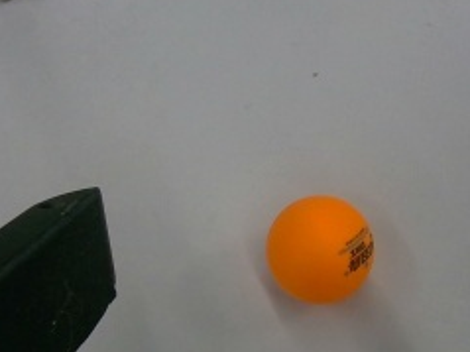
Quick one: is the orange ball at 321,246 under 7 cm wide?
Yes.
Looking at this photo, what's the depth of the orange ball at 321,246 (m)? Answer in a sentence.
The orange ball at 321,246 appears at a camera distance of 0.143 m.
